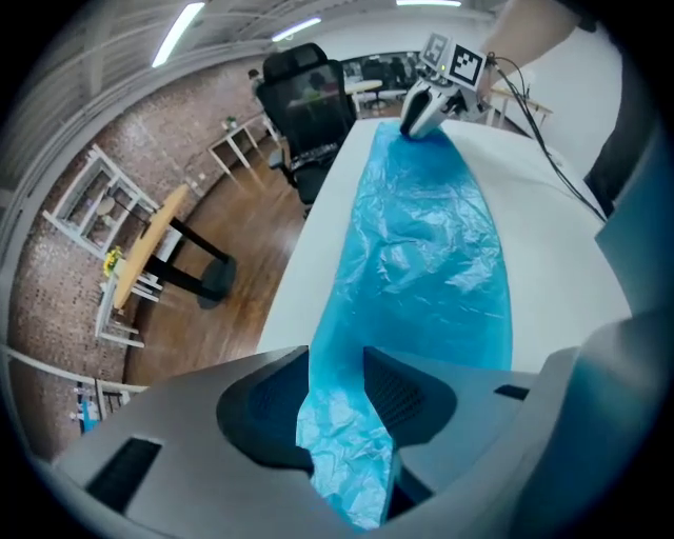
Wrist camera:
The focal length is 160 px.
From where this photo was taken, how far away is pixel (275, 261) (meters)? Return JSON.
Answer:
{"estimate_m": 1.22}
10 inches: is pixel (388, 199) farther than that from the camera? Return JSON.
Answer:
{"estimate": false}
